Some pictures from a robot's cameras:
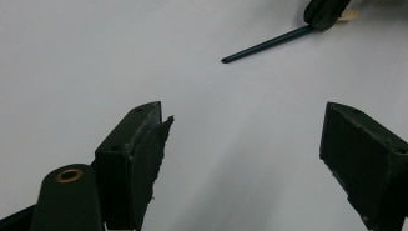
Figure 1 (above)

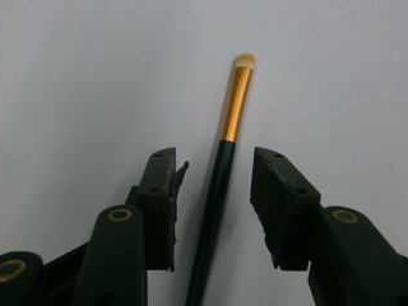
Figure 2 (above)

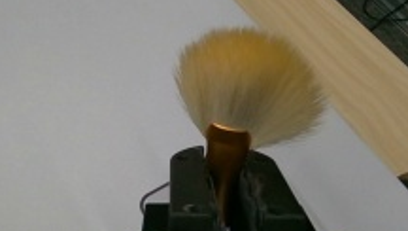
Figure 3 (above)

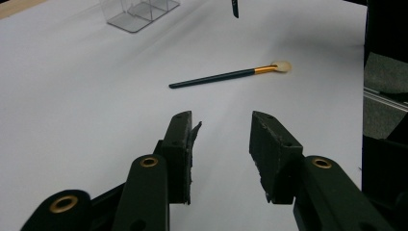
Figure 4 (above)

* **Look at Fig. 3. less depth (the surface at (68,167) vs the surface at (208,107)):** surface at (208,107)
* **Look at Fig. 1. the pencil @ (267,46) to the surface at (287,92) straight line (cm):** 5.4
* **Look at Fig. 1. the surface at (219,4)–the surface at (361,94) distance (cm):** 16.9
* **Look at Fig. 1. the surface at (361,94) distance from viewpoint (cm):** 22.7
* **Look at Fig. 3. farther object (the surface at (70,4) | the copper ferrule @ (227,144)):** surface at (70,4)
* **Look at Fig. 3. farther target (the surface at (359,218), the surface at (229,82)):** surface at (359,218)
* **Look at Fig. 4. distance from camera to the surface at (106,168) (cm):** 18.0
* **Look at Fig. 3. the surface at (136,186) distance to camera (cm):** 34.5
